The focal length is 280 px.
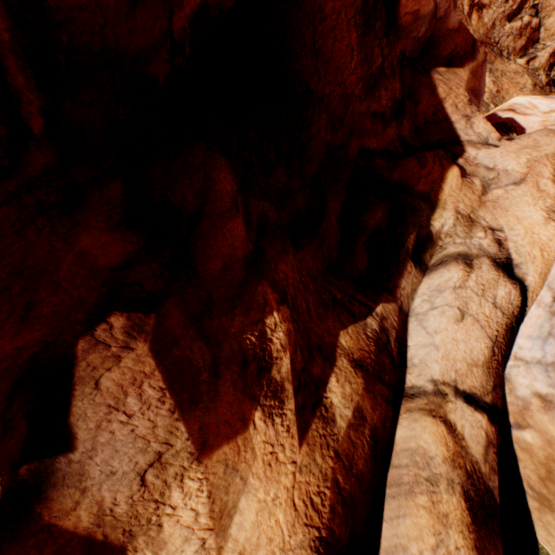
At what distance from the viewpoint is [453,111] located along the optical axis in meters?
6.61

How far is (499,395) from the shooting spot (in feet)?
13.8

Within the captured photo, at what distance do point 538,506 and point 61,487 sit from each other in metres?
6.17

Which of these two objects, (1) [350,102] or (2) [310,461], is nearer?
(2) [310,461]

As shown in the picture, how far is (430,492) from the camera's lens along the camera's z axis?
3.18 meters

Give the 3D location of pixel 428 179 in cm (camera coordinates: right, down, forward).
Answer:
(298, -194, 546)

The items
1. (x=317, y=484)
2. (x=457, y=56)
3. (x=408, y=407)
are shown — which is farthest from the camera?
(x=457, y=56)

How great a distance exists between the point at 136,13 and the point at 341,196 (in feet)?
11.1

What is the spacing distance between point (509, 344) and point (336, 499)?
3.69 m

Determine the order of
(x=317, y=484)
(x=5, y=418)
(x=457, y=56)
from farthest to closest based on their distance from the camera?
(x=457, y=56)
(x=317, y=484)
(x=5, y=418)

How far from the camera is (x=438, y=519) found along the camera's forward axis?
3.06 meters

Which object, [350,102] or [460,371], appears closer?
[460,371]

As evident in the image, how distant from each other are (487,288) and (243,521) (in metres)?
4.71

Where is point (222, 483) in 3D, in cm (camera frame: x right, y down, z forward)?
(-52, 194, 261)

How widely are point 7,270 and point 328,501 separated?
3.63m

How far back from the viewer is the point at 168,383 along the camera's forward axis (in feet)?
7.80

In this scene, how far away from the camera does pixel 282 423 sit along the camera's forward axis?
292 centimetres

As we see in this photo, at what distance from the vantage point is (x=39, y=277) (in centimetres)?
228

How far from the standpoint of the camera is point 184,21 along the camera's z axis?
291cm

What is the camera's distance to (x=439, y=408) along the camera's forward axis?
3664 millimetres

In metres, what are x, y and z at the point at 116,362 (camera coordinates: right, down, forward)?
(-1.30, 0.68, 2.24)

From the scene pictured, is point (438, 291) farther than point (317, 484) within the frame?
Yes

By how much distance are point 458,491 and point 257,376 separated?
9.07 ft
